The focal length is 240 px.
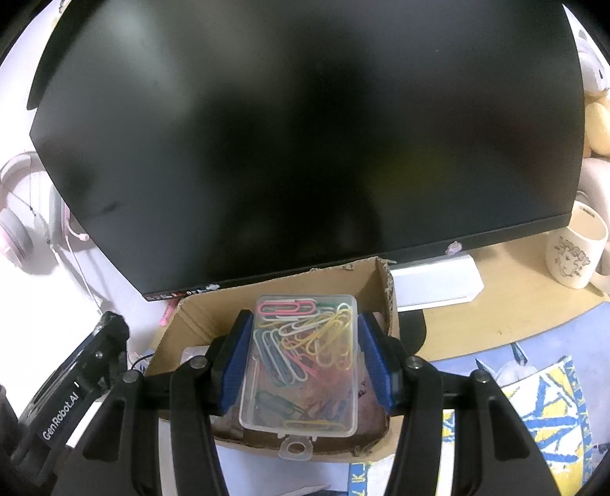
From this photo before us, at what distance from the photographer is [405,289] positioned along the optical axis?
243 mm

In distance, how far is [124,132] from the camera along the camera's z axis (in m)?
0.148

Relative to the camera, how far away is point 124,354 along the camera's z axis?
4.68 inches

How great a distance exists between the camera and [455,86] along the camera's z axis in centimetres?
10.5

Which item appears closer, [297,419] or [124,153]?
[297,419]

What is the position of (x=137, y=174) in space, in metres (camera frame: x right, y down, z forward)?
(-0.156, -0.069, 0.178)

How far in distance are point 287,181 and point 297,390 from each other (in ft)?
0.453

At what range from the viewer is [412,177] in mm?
156

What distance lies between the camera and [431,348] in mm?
214

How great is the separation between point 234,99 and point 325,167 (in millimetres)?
80

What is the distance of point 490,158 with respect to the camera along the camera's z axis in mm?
131

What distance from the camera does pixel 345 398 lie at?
8.6cm

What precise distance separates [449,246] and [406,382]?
163 millimetres

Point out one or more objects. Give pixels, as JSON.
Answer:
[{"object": "cream mug", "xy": [577, 252]}]

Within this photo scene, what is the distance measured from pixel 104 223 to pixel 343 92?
30.3 centimetres

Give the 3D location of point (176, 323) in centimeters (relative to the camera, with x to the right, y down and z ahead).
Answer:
(-15.0, 8.7, 24.2)

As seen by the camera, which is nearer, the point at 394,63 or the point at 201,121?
the point at 394,63

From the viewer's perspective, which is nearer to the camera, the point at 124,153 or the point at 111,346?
the point at 111,346
